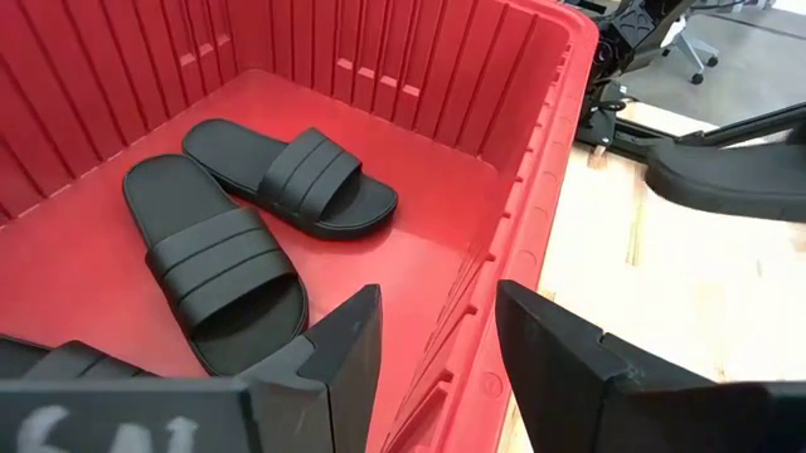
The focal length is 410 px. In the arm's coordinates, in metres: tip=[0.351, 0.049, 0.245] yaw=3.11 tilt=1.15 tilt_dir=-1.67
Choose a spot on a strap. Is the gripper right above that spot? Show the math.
Strap: pixel (309, 171)
Spot straight below the gripper: below the picture
Offset right in the picture ≈ -0.084 m
Offset up in the picture ≈ 0.262 m
Picture right, in the arm's axes = (cos(yaw), sin(yaw)) = (cos(3.11), sin(3.11)) = (-1.000, 0.032)
Picture up, in the arm's axes = (-sin(yaw), cos(yaw)) = (-0.032, -1.000)
Move = offset right * picture right + offset up * picture up = -0.084 * (-1.000, 0.032) + 0.262 * (-0.032, -1.000) = (0.076, -0.265) m
New position = tip + move = (0.351, 0.049) + (0.076, -0.265) = (0.427, -0.216) m
Distance to move = sqrt(0.076^2 + (-0.265)^2) = 0.276 m
Lined up (within 0.02 m)? 0.276 >= 0.02, so no
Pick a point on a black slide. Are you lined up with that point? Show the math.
Black slide: pixel (217, 258)
Spot straight below the gripper: below the picture
Offset right in the picture ≈ -0.137 m
Offset up in the picture ≈ 0.148 m
Picture right, in the arm's axes = (cos(yaw), sin(yaw)) = (cos(3.11), sin(3.11)) = (-1.000, 0.032)
Picture up, in the arm's axes = (-sin(yaw), cos(yaw)) = (-0.032, -1.000)
Move = offset right * picture right + offset up * picture up = -0.137 * (-1.000, 0.032) + 0.148 * (-0.032, -1.000) = (0.132, -0.152) m
New position = tip + move = (0.351, 0.049) + (0.132, -0.152) = (0.483, -0.103) m
Distance to move = sqrt(0.132^2 + (-0.152)^2) = 0.201 m
Lined up (within 0.02 m)? 0.201 >= 0.02, so no
